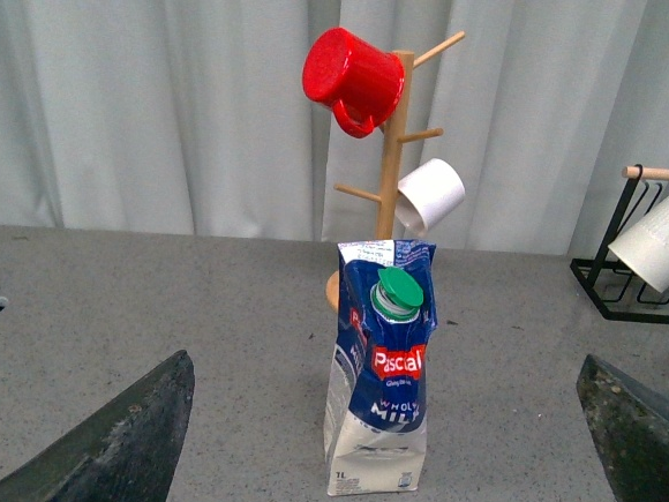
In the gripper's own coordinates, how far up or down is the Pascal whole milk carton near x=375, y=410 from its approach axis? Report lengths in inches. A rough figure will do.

6 in down

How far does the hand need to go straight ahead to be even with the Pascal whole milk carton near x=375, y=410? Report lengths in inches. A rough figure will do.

5 in

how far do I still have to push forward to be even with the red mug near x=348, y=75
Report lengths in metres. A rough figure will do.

0.35 m

